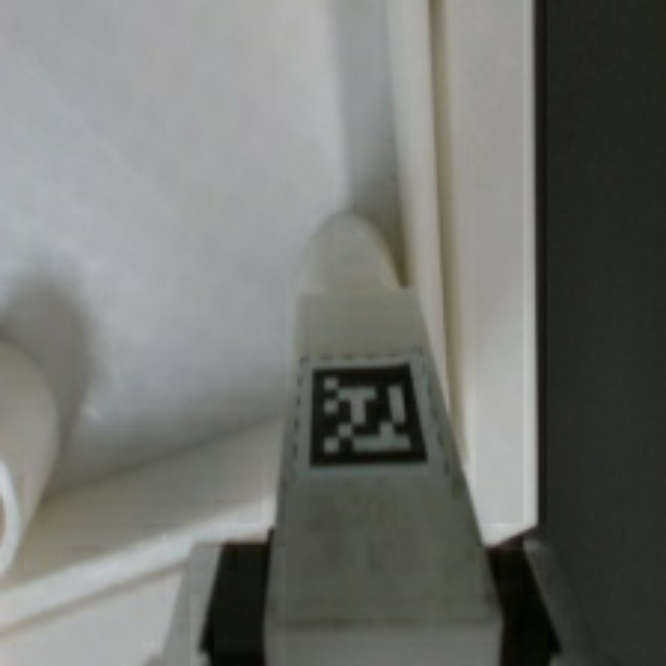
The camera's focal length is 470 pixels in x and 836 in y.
<question>At what distance from the camera does the point at (257, 447) appear?
a. 6 inches
b. 4 inches</question>
<answer>a.</answer>
<question>Estimate the true distance between the point at (257, 447) and the point at (572, 492).</question>
<answer>5 inches</answer>
<question>Please verify whether the lens is less than 3.7 inches from the point at (572, 492).
a. No
b. Yes</question>
<answer>a.</answer>
